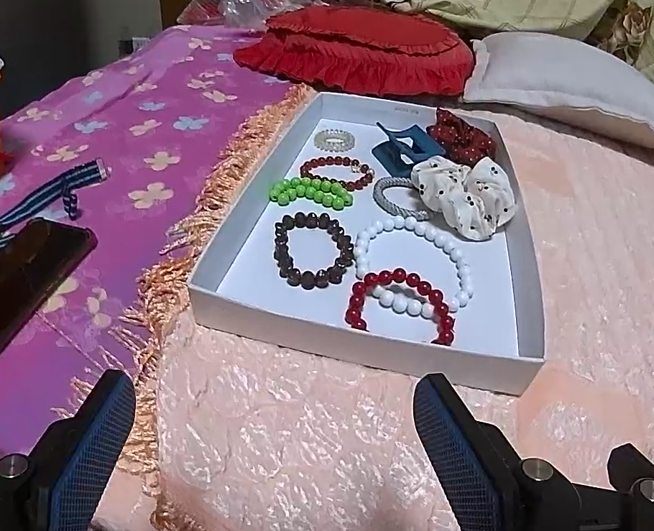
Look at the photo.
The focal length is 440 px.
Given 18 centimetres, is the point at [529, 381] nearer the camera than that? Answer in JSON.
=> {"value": false}
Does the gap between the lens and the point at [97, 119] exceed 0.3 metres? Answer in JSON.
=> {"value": true}
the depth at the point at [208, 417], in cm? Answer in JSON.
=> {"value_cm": 20.6}
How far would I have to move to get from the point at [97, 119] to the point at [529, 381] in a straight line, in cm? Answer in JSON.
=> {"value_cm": 56.3}
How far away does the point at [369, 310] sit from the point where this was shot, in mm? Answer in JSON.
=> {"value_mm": 279}
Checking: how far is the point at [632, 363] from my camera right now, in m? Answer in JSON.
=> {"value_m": 0.258}
